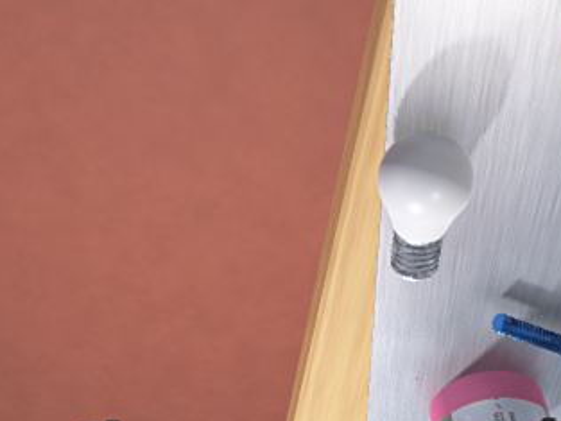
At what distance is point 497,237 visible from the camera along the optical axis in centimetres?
24.1

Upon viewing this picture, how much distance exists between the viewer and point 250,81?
1084mm

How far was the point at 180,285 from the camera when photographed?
1346 millimetres

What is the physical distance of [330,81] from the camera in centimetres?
107.9

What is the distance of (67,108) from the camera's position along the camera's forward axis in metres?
1.123

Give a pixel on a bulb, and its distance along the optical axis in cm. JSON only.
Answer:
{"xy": [423, 197], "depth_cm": 19.6}

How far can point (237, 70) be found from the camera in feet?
3.525

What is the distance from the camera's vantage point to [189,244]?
128.3 cm
